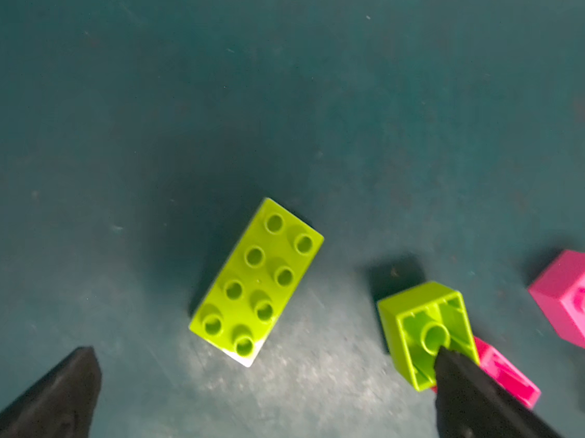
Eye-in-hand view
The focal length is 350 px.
Measured across, the small yellow plastic brick at column 244, row 302 comes to 3 centimeters.
The picture puts the small yellow plastic brick at column 244, row 302 at a depth of 15 centimeters.
The distance separating the magenta brick at column 581, row 293 and the small yellow plastic brick at column 244, row 302 is roughly 16 centimeters.
